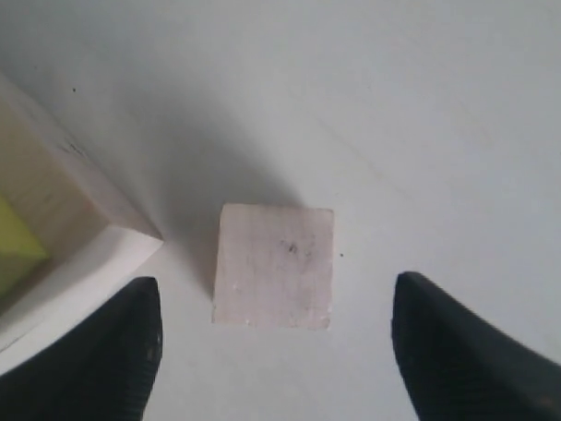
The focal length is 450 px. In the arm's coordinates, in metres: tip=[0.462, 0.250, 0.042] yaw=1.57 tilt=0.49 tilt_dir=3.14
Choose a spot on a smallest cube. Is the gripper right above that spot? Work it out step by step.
Smallest cube: pixel (274, 266)
Going straight down, the gripper lands at: (274, 297)
Error right in the image ≈ 0.000 m
Error up in the image ≈ 0.010 m
Image right, in the arm's axes = (cos(yaw), sin(yaw)) = (cos(1.57), sin(1.57)) = (0.001, 1.000)
Image up, in the arm's axes = (-sin(yaw), cos(yaw)) = (-1.000, 0.001)
Move = error right · image right + error up · image up = 0.000 · (0.001, 1.000) + 0.010 · (-1.000, 0.001) = (-0.010, 0.000) m
Goal = tip + move = (0.462, 0.250) + (-0.010, 0.000) = (0.452, 0.250) m
Distance to move = √((-0.010)² + 0.000²) = 0.010 m
Lined up (within 0.02 m)? 0.010 < 0.02, so yes
